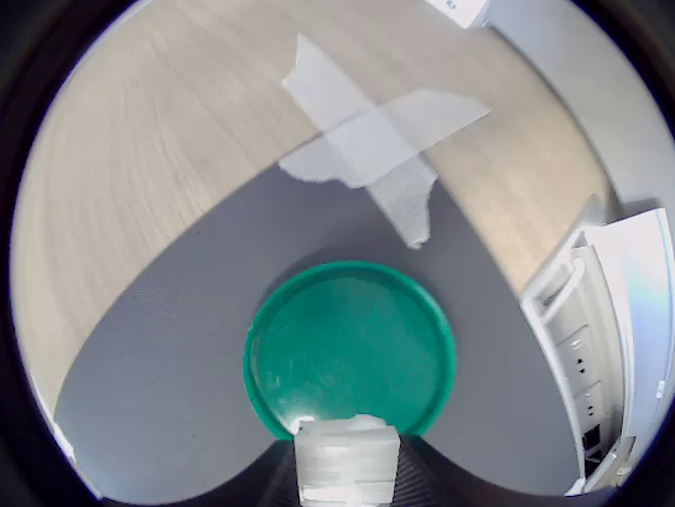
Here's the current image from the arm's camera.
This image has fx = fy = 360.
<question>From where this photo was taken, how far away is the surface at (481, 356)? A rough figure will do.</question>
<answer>The camera is 14 cm from the surface at (481, 356).</answer>
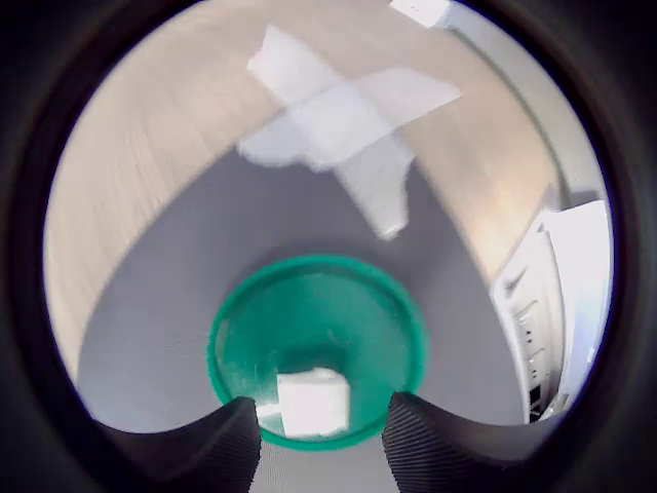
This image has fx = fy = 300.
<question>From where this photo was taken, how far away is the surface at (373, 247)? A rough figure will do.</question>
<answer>The camera is 11 cm from the surface at (373, 247).</answer>
